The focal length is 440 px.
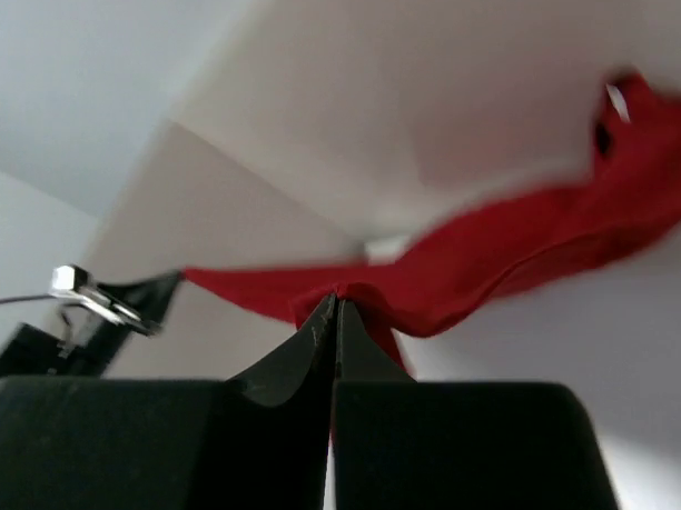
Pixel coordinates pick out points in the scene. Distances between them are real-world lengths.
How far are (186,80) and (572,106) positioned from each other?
0.634 meters

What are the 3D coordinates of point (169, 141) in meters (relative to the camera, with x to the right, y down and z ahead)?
(-0.352, -0.234, 0.905)

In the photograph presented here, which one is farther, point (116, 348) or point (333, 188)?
point (333, 188)

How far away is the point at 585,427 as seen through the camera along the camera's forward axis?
0.105 feet

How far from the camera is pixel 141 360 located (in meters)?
0.843

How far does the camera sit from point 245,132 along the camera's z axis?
0.836m

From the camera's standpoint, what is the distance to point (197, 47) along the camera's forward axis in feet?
2.283

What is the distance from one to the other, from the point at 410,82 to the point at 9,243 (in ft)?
5.930

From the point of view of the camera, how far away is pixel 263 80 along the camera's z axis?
67.1cm

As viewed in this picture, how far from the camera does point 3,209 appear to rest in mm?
1725

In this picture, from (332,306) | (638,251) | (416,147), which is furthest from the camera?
(416,147)

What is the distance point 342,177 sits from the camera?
0.872 m

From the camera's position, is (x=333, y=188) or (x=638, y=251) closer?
(x=638, y=251)

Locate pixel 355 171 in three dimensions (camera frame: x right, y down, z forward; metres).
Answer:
(0.029, -0.160, 0.835)

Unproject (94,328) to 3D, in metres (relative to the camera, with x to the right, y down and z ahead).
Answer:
(-0.326, 0.097, 0.587)

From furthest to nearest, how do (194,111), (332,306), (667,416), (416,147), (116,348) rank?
(194,111), (416,147), (116,348), (667,416), (332,306)

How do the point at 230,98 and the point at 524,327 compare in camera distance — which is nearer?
the point at 524,327

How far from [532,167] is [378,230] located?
450 mm

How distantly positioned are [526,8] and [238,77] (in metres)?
0.435

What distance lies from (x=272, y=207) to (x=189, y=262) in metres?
0.233

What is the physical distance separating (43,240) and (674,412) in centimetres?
206.0

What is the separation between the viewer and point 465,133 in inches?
24.79

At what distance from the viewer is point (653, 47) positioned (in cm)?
42.2
